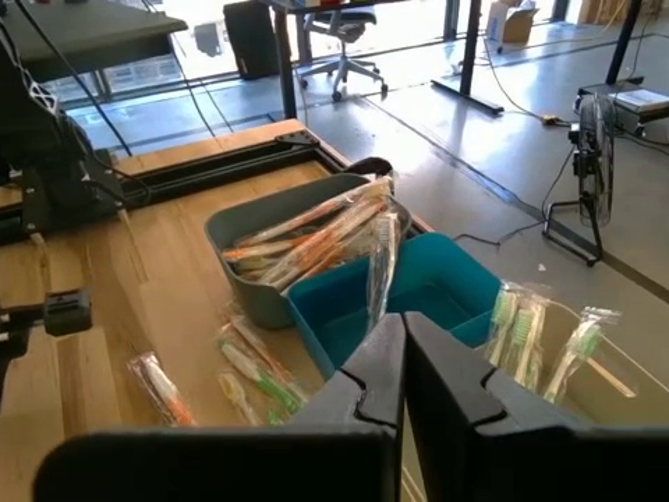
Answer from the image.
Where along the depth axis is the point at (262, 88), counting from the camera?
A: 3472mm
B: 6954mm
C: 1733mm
A: 3472mm
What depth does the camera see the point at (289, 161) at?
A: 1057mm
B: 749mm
B: 749mm
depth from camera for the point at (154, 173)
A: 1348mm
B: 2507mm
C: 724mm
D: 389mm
C: 724mm
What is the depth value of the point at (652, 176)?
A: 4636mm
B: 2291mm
B: 2291mm
